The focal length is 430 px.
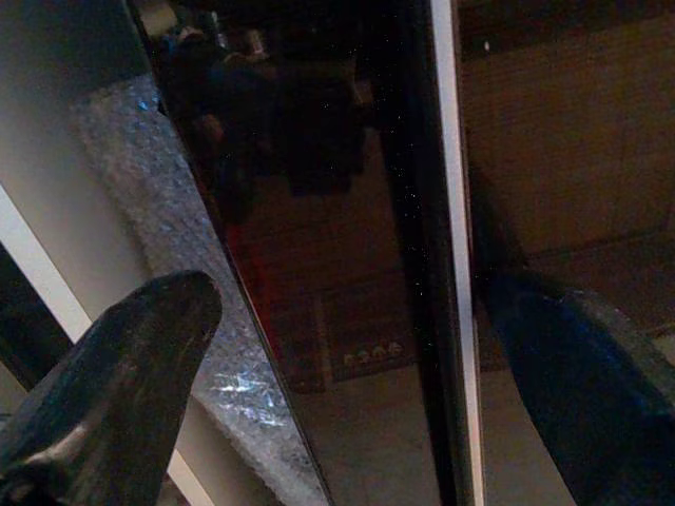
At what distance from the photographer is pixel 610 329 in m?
0.066

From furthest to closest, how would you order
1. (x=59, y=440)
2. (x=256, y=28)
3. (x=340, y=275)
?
(x=340, y=275) → (x=256, y=28) → (x=59, y=440)

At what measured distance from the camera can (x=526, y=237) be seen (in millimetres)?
98

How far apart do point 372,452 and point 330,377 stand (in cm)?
3.5

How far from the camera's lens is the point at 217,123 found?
83 millimetres

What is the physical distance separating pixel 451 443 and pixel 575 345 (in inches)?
3.13

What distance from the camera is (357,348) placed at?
0.377ft

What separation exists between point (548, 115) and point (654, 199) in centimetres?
3.4

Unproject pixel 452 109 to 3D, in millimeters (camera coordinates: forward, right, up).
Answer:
(80, 22, 26)

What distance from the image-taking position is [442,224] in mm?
95

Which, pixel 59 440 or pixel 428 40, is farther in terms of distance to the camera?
pixel 428 40

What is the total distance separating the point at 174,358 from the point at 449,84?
0.229 feet

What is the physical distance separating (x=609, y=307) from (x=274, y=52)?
0.073 m

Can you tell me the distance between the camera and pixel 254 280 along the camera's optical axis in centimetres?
10.3

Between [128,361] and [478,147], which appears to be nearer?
[128,361]

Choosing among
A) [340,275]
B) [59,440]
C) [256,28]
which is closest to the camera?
[59,440]

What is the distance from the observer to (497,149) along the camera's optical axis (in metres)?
0.088

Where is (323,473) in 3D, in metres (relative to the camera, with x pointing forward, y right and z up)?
(0.141, -0.005, -0.075)

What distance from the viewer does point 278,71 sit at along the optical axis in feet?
0.259

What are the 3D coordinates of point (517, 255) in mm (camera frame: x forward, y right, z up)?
(100, 42, -2)

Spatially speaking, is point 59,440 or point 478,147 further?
point 478,147

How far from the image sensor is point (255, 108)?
82 millimetres

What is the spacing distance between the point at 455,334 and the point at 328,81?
6.8 centimetres
